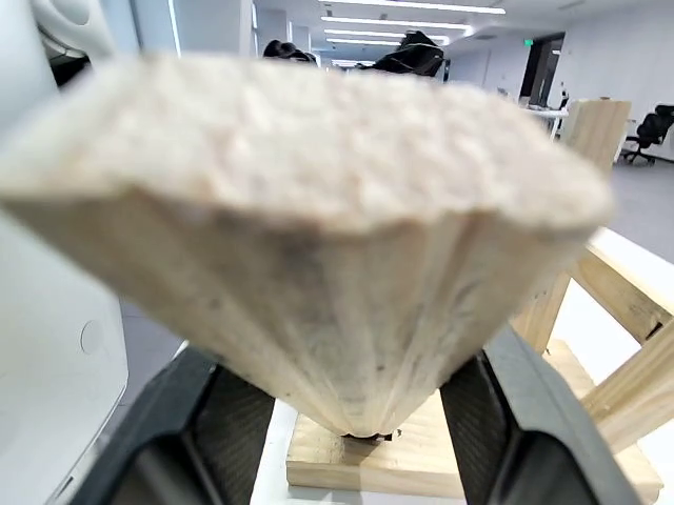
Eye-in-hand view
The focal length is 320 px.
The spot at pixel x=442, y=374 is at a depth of 2.7 inches.
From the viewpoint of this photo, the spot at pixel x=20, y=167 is 1.3 inches away.
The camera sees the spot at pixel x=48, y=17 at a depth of 8.0 inches.
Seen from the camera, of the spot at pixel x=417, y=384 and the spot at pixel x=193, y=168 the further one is the spot at pixel x=417, y=384.
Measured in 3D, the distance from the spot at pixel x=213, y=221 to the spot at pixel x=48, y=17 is 11.8 inches.
